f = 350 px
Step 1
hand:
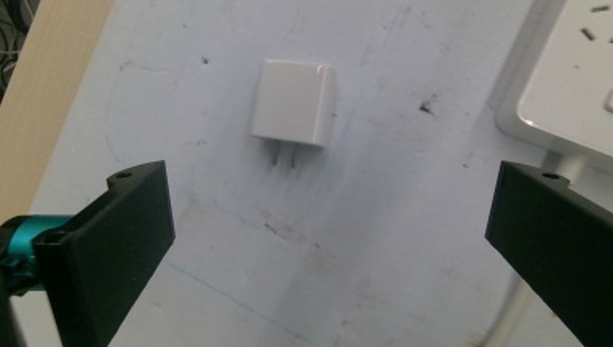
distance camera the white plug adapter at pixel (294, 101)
208 millimetres
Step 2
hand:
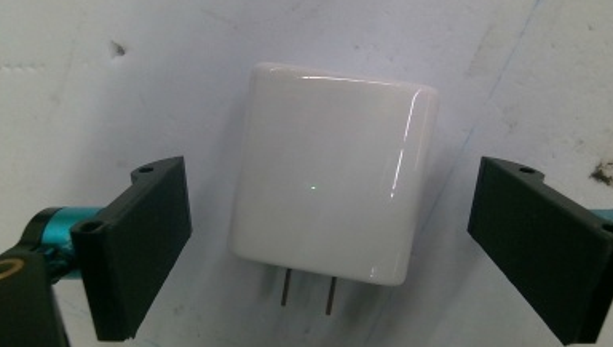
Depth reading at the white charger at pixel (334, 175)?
83 millimetres
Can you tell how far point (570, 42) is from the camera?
102 millimetres
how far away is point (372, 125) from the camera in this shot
81 millimetres
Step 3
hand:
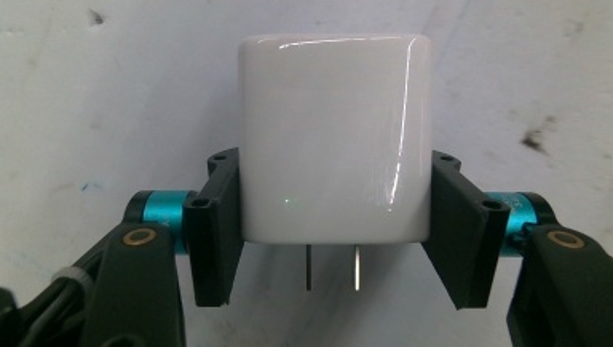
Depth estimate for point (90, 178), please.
120 millimetres
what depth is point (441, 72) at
117 millimetres
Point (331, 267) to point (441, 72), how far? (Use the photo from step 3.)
76 millimetres
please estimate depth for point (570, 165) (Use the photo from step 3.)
118 millimetres
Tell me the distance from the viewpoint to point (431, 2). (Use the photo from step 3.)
116 millimetres
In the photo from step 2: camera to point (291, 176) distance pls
84 millimetres
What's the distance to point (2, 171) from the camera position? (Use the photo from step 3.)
121 millimetres
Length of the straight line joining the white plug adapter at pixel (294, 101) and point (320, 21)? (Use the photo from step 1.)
66 millimetres
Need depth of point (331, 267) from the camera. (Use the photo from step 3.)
121 millimetres
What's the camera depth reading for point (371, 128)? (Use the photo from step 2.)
82 millimetres
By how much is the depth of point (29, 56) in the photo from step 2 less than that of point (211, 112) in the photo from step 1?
131 millimetres
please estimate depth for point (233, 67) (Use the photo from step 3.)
118 millimetres
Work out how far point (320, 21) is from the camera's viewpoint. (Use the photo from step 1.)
233 millimetres
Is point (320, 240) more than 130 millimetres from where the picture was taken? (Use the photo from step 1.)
yes
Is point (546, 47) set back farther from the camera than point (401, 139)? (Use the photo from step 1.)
no
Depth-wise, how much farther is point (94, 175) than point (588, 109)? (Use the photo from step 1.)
85 millimetres
